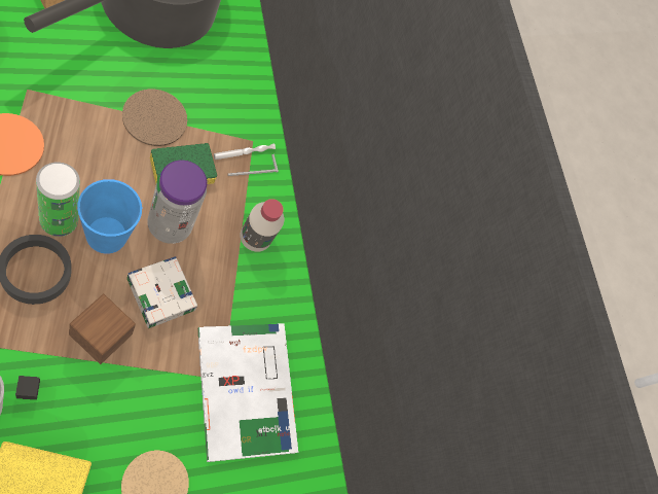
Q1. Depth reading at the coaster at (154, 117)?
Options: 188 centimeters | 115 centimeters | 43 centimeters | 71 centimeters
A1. 115 centimeters

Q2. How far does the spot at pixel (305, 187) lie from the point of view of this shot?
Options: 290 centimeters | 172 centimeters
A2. 172 centimeters

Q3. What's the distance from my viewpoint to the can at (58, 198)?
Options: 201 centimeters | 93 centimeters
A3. 93 centimeters

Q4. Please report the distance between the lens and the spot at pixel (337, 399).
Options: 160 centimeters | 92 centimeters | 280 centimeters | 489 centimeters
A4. 160 centimeters

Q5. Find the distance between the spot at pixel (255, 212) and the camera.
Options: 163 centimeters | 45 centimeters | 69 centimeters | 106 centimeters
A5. 106 centimeters

